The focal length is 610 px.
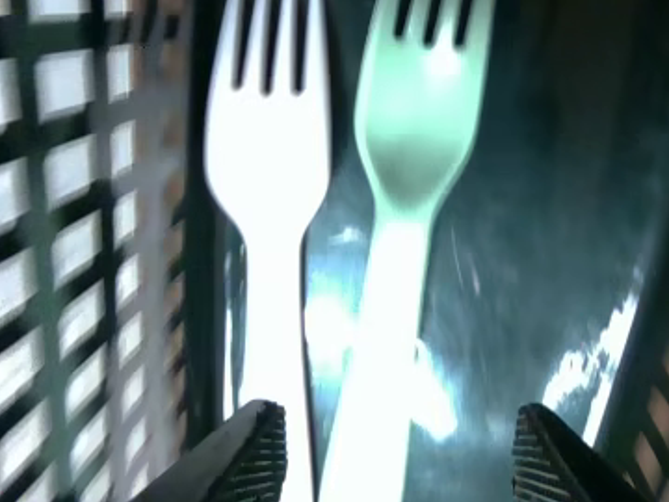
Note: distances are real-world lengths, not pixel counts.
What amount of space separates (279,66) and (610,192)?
0.253ft

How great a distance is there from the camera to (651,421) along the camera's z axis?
128 mm

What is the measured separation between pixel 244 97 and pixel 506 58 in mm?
55

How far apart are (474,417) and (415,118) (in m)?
0.082

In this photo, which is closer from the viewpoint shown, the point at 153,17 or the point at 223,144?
the point at 153,17

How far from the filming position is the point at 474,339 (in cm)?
14.9

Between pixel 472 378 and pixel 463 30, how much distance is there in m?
0.085

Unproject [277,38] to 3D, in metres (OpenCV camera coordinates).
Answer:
(-0.011, -0.043, 0.123)

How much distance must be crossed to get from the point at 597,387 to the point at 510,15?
0.304 ft

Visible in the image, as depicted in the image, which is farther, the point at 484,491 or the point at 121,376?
the point at 484,491

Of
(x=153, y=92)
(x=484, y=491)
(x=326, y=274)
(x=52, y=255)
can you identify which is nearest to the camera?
(x=52, y=255)

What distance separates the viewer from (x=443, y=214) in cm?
13.8

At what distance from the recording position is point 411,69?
0.390 feet

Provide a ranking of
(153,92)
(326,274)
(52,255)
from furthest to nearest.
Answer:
(326,274) > (153,92) > (52,255)

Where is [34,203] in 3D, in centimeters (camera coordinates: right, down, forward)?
(-4.0, -0.6, 8.5)

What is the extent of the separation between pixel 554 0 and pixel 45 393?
4.51 inches

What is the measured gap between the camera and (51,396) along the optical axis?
0.096m

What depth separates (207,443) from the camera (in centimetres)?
8.5

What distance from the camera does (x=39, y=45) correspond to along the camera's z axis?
0.079 m

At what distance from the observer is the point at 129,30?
0.099 meters

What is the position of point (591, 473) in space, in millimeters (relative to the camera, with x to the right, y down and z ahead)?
(31, 27, 71)

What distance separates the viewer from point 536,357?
0.148 metres

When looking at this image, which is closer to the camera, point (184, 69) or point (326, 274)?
point (184, 69)
